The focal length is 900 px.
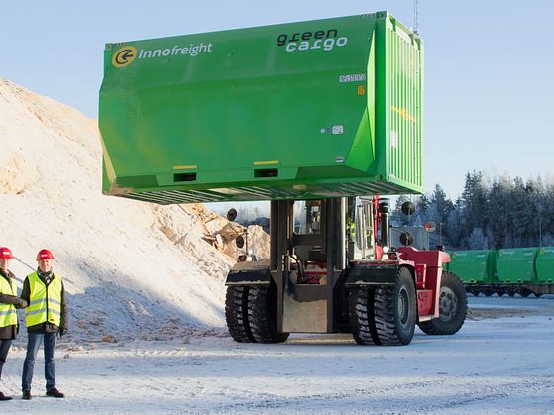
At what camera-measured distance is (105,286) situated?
20958 millimetres

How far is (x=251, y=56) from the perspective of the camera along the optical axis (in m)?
15.1

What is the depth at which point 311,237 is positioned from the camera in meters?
17.2

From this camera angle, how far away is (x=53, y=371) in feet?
33.0

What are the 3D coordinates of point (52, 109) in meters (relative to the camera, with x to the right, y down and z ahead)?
(-8.75, -3.82, 35.13)

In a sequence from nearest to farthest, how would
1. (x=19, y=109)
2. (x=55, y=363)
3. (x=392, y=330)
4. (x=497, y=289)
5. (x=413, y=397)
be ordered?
(x=413, y=397) < (x=55, y=363) < (x=392, y=330) < (x=19, y=109) < (x=497, y=289)

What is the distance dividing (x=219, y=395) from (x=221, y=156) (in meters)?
5.77

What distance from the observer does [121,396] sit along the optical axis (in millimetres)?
10034

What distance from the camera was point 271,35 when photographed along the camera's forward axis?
1523 centimetres

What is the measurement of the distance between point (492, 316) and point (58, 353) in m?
17.9

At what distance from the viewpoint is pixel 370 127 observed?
47.2 feet

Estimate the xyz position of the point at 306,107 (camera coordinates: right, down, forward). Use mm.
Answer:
(482, -1623, 14658)

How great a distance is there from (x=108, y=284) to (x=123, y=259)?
1.84 meters

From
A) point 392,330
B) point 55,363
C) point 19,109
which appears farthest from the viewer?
point 19,109

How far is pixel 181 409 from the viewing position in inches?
361

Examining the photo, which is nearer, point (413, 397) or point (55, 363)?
point (413, 397)

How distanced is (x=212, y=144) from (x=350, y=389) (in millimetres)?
5915

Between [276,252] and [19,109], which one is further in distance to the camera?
[19,109]

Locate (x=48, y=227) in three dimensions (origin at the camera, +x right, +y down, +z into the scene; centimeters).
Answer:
(-561, 49, 2216)

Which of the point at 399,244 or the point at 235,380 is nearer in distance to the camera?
the point at 235,380

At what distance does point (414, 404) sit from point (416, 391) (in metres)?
1.01

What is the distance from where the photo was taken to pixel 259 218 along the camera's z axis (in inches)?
757

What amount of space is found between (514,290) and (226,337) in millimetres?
37890
